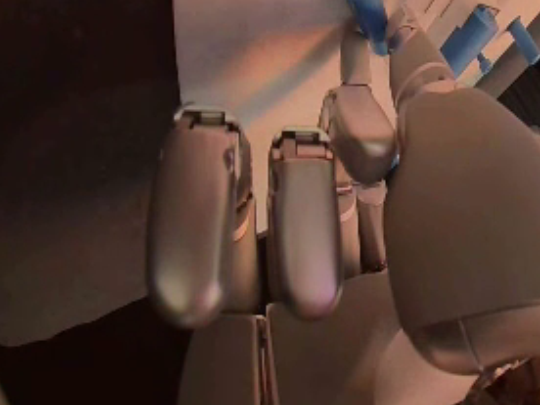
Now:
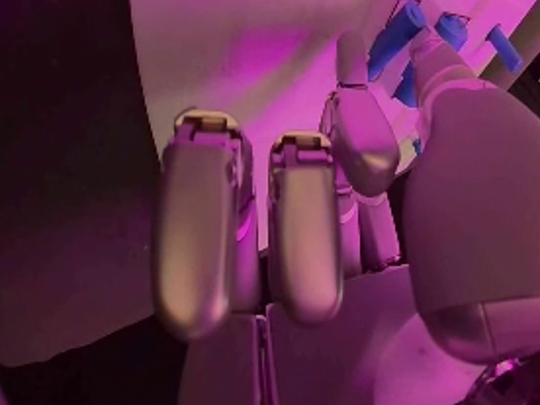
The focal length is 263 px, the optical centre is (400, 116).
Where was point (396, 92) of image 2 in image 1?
hidden
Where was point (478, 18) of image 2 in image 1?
[504, 10]
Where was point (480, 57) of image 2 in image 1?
[497, 46]
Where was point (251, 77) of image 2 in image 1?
[287, 57]
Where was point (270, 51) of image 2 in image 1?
[310, 32]
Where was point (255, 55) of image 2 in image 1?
[294, 35]
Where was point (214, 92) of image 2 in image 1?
[248, 72]
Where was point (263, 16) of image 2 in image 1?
out of view
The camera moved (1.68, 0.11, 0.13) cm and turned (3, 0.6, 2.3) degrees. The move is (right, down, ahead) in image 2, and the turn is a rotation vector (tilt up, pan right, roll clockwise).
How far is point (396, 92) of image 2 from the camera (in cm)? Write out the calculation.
Same point in image 1: hidden, so can't triangulate
Depth ≈ 17.8 cm
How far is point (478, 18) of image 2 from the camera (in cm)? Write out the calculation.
Same point in image 1: (504, 10)
Lens distortion: too large to triangulate
Depth ≈ 21.6 cm
